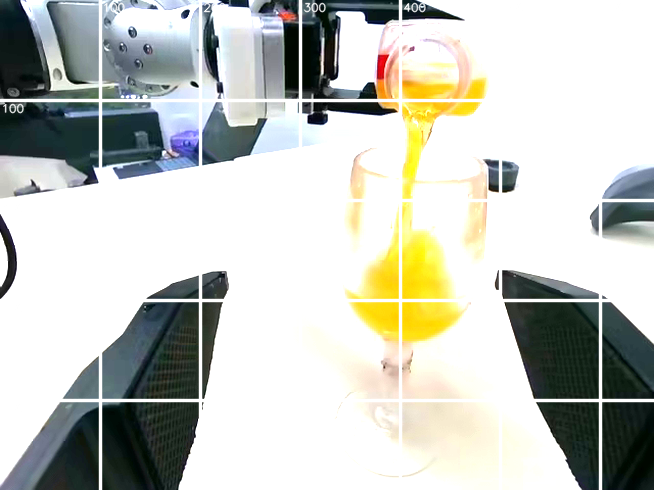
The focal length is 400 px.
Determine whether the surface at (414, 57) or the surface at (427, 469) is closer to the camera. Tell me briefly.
the surface at (414, 57)
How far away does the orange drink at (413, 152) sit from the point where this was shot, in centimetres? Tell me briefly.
Around 19.5cm.
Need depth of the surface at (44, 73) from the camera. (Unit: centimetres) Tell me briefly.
Somewhere near 24.5cm.
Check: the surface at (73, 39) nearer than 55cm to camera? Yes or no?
Yes.
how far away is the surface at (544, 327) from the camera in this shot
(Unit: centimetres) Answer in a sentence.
The surface at (544, 327) sits about 8.3cm away.
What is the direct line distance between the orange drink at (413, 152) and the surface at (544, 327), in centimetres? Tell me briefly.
roughly 12.8cm
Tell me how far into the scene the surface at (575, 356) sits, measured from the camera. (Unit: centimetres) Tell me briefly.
7.2cm from the camera.
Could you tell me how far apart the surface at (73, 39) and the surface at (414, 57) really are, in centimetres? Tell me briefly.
Looks like 20.8cm.
